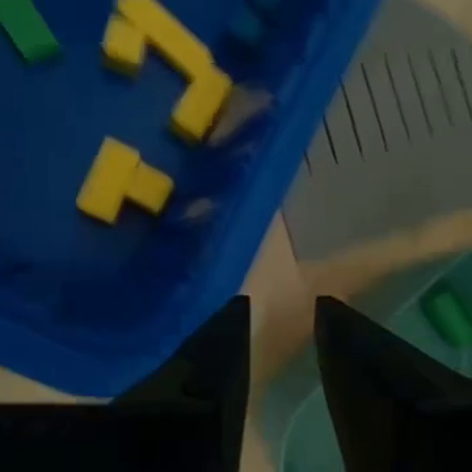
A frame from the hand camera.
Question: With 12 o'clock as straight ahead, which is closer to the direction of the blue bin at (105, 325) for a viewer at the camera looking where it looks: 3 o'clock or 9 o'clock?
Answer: 9 o'clock

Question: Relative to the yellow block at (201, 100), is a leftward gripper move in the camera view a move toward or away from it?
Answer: toward

